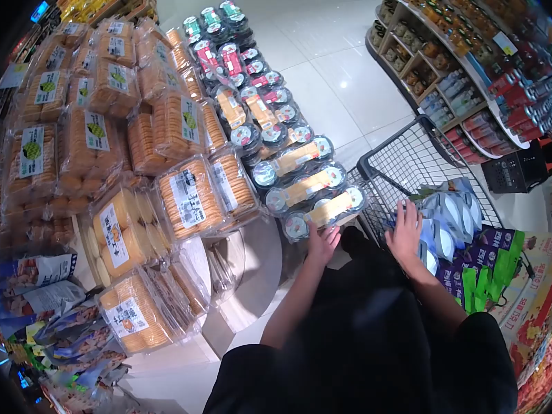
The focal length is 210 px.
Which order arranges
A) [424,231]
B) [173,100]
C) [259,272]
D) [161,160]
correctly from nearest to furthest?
[173,100] < [161,160] < [424,231] < [259,272]

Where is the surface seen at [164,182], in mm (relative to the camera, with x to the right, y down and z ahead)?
(-246, -54, 422)

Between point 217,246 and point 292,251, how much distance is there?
20.00 inches

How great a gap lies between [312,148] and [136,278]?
0.56 m

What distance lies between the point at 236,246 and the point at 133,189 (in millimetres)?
467

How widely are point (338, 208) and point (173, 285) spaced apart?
0.48 meters

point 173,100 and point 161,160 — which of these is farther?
point 161,160

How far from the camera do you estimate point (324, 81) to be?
131.1 cm

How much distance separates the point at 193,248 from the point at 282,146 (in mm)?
433

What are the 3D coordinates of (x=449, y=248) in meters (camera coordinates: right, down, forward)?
(0.573, 0.136, 0.520)

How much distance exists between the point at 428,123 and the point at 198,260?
0.84 meters

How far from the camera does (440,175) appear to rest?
2.184 ft

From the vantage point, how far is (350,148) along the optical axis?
133.6cm

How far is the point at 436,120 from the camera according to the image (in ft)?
3.49

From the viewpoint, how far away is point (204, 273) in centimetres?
45.9

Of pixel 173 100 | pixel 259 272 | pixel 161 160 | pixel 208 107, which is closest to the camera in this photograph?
pixel 173 100

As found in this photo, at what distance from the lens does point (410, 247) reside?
0.45 m

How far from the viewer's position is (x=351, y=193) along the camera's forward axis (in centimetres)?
59.7

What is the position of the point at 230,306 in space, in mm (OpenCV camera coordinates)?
(-186, 397, 776)

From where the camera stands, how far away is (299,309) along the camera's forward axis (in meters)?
0.41

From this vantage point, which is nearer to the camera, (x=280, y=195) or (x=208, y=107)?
(x=208, y=107)

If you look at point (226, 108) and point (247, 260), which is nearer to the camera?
point (226, 108)

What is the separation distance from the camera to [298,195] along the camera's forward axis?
0.62 meters
